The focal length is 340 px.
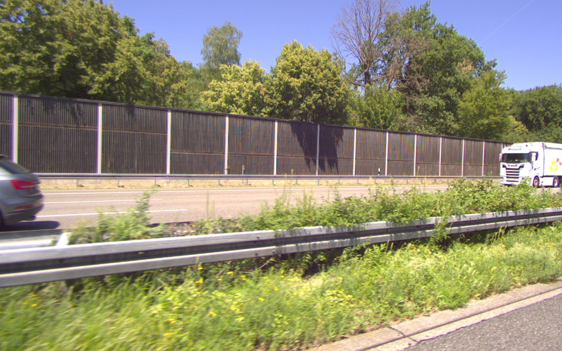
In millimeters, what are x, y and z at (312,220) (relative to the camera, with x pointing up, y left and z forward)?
(-557, -408, 4390)

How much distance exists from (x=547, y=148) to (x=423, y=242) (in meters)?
33.6

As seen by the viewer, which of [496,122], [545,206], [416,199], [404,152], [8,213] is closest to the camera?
[416,199]

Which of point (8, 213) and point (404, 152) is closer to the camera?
point (8, 213)

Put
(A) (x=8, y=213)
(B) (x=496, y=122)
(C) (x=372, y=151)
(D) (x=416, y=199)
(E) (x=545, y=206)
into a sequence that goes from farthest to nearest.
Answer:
(B) (x=496, y=122), (C) (x=372, y=151), (E) (x=545, y=206), (A) (x=8, y=213), (D) (x=416, y=199)

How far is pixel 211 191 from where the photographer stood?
16452 mm

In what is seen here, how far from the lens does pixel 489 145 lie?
41.0 metres

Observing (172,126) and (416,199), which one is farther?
(172,126)

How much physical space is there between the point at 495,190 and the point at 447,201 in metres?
1.60

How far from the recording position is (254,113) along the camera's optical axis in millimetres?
27644

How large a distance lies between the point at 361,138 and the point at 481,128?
22.8 meters

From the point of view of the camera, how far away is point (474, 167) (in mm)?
39752

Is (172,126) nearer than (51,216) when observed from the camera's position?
No

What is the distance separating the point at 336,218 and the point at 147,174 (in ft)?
16.0

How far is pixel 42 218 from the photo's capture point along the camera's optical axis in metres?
6.59

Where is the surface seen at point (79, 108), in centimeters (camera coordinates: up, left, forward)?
(380, 1187, 2050)

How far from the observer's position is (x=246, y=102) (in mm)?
29661

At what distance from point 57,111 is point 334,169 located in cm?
2026

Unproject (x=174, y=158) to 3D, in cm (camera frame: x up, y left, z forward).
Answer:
(109, 717, 2328)

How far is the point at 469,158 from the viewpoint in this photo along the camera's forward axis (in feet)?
128

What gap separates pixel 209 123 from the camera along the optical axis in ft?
79.4

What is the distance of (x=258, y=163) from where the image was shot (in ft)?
86.0

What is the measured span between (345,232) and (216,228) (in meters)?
1.71
